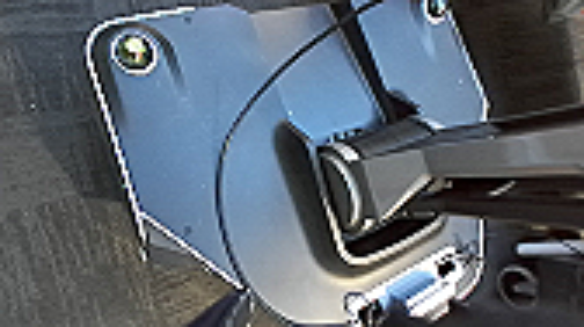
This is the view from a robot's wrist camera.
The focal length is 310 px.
Looking through the camera, point (39, 85) is about 58.6 centimetres away.
Point (46, 88) lies at roughly 59.0 centimetres from the camera.
The camera's distance to point (537, 290) is greater than its distance to point (85, 238) by 39.8 centimetres.
